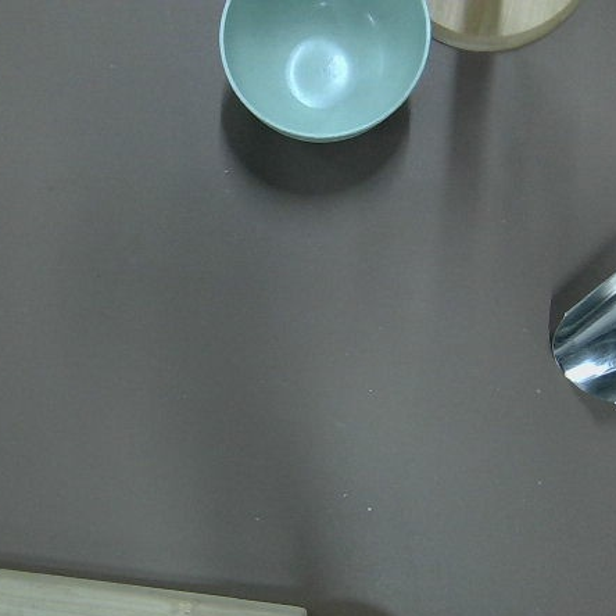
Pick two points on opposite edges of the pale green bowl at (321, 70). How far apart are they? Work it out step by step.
Physical span ≈ 12.6 cm
Edges: (225, 70), (422, 70)
Apparent span = 422 - 225 = 197 px
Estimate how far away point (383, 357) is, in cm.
45.3
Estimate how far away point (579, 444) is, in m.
0.440
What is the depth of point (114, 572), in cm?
46.2
